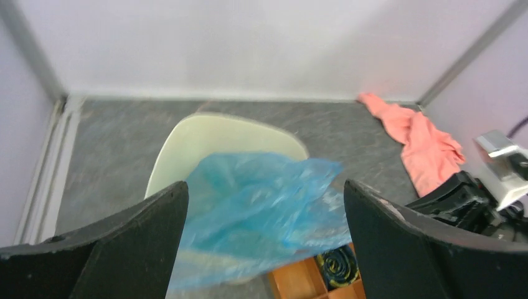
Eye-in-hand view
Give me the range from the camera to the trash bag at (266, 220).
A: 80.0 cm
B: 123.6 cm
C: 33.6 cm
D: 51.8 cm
C
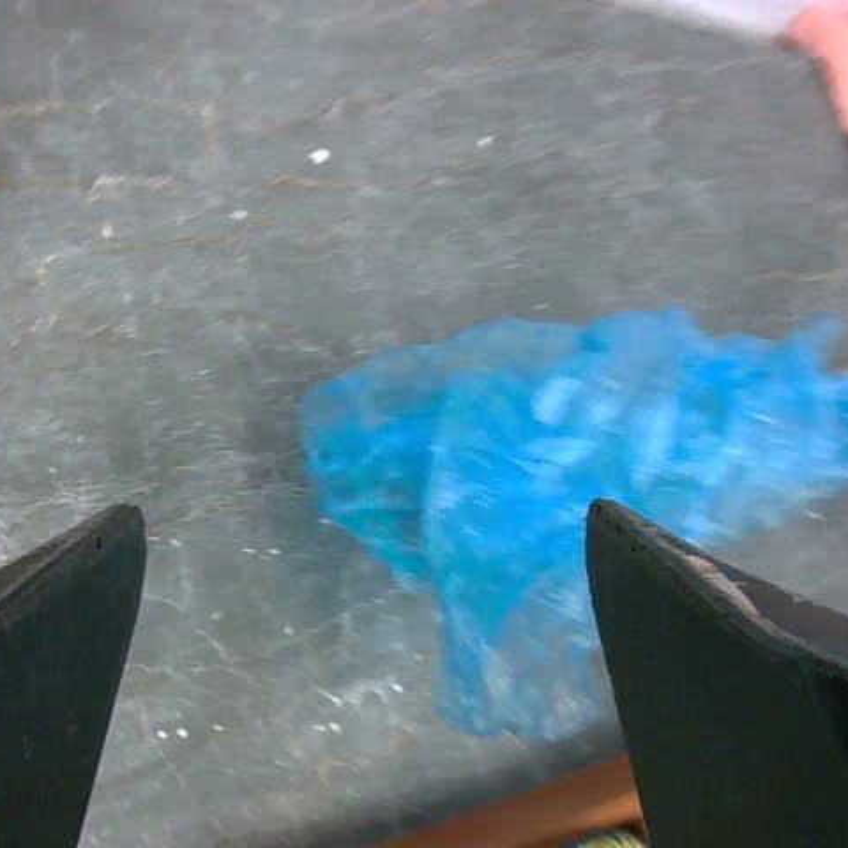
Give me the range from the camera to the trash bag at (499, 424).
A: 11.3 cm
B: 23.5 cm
B
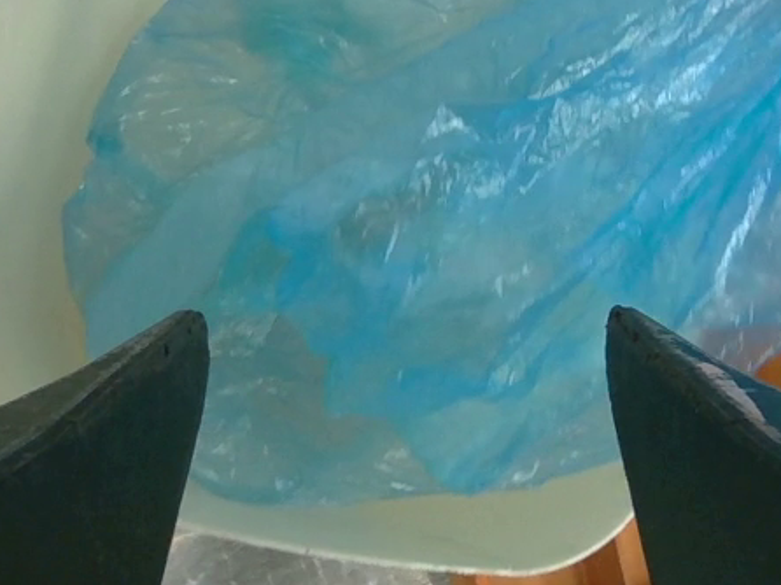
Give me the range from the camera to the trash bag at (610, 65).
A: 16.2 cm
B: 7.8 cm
A
